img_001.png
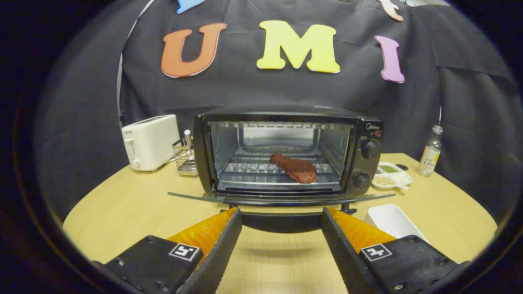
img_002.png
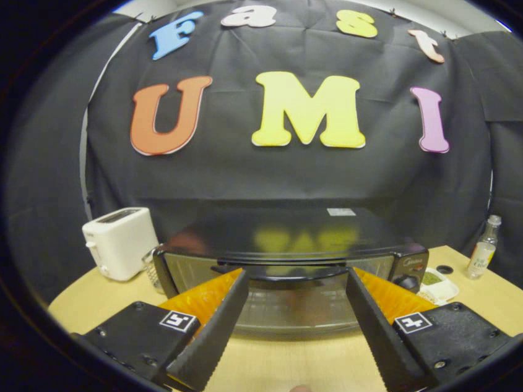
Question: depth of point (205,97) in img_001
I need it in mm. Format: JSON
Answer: {"answer_mm": 609}

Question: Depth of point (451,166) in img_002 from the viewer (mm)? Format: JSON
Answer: {"answer_mm": 481}

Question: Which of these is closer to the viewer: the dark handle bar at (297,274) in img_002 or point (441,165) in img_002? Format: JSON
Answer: {"answer": "dark handle bar at (297,274) in img_002"}

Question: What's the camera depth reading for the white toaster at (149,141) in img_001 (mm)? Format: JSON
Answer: {"answer_mm": 407}

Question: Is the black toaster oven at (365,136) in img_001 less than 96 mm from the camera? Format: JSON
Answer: {"answer": false}

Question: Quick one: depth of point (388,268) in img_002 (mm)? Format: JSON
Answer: {"answer_mm": 171}

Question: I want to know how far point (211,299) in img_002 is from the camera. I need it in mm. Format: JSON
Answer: {"answer_mm": 101}

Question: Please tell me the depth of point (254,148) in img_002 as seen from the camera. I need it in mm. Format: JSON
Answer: {"answer_mm": 552}

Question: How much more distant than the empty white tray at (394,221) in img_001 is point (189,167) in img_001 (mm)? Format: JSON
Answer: {"answer_mm": 232}

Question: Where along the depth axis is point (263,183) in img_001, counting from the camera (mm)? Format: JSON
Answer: {"answer_mm": 329}

